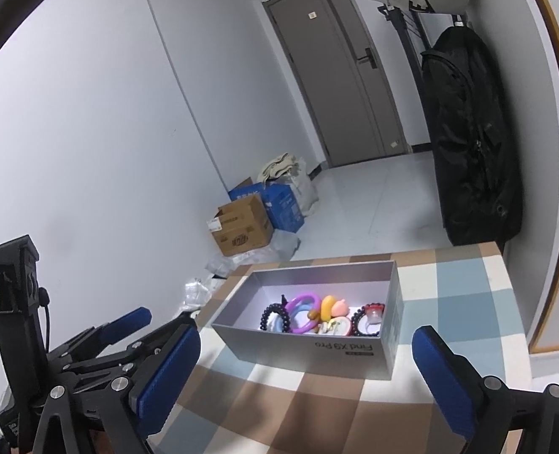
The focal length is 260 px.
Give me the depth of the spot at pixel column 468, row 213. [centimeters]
39 centimeters
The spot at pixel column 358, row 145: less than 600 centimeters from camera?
Yep
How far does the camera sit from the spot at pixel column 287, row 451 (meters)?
0.15 meters
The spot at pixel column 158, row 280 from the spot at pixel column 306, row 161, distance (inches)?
72 inches
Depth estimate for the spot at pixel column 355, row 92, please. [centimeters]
216 centimeters
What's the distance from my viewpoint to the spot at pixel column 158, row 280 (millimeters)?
1077 millimeters
